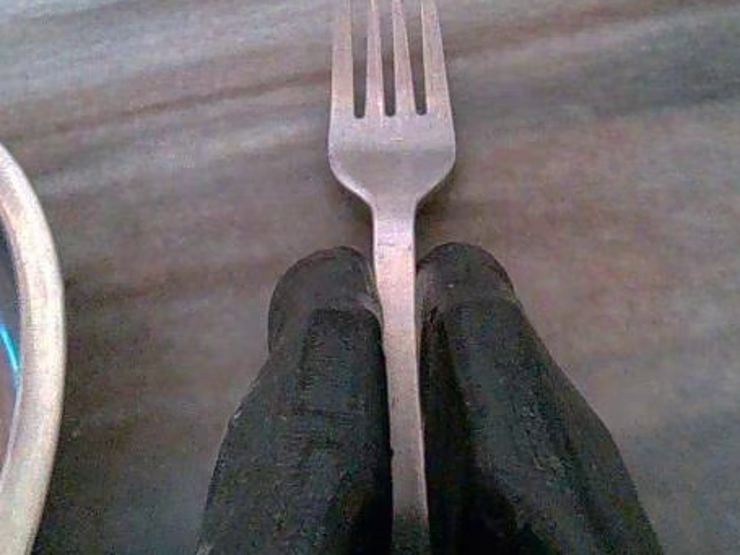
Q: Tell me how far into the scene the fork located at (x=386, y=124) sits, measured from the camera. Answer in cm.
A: roughly 12.5 cm
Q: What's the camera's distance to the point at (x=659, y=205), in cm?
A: roughly 10.5 cm
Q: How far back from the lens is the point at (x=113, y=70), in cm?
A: roughly 13.3 cm
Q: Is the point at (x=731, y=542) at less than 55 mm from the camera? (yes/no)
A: no
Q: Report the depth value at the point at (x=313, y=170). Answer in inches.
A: roughly 4.5 in
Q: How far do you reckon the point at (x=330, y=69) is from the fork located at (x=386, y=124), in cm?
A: roughly 1.6 cm
